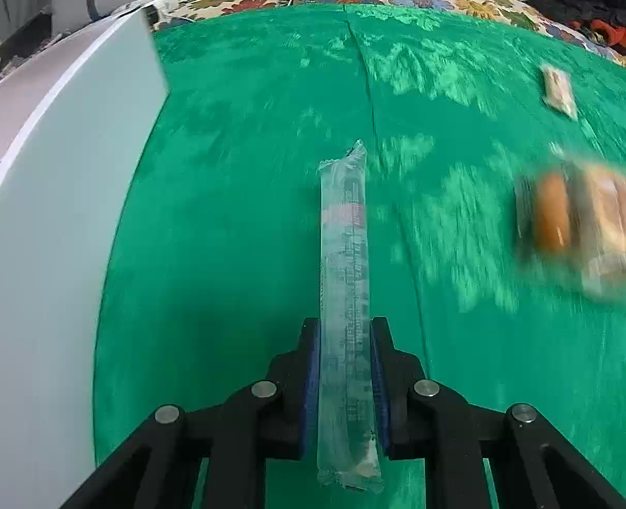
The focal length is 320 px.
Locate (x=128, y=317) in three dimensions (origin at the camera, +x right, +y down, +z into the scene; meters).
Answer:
(-0.108, 0.037, 0.161)

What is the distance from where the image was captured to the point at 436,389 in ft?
0.238

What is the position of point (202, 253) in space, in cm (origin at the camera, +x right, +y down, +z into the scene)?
(-6.4, 0.0, 17.9)

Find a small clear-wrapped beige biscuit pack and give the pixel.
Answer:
(559,89)

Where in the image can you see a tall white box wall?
(39,211)

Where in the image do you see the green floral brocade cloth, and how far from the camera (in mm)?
(246, 180), 203 mm

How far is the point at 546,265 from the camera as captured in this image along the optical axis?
6.27 inches

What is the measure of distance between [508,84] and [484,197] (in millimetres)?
184

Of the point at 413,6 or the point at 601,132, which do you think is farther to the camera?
the point at 413,6

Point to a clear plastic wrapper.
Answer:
(343, 284)

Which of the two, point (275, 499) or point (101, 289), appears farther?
point (101, 289)

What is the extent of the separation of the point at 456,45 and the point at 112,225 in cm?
40.1

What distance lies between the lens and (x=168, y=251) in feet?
0.593

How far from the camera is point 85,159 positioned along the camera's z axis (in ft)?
0.524

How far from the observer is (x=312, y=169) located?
204mm

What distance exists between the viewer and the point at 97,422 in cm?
13.2

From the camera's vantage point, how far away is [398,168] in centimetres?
20.1

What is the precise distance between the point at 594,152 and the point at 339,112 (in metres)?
0.254

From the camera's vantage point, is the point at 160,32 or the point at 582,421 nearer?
the point at 582,421

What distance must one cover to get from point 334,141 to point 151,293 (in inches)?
6.15

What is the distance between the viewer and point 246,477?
1.95 inches
